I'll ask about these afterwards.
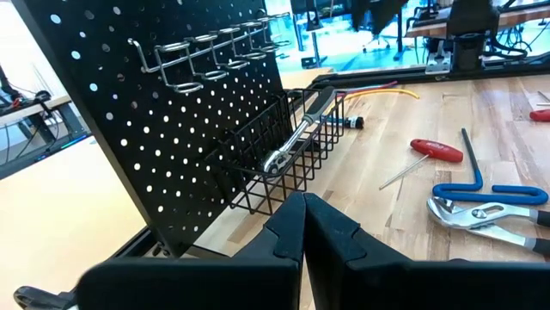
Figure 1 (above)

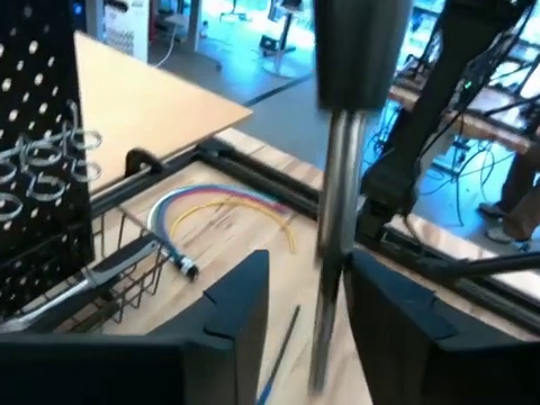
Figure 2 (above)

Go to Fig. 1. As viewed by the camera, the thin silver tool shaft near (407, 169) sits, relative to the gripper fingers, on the right.
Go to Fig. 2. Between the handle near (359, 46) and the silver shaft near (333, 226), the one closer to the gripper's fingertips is the silver shaft.
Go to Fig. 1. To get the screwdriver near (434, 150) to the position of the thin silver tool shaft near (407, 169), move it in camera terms 43 mm left, 29 mm down and 2 mm back.
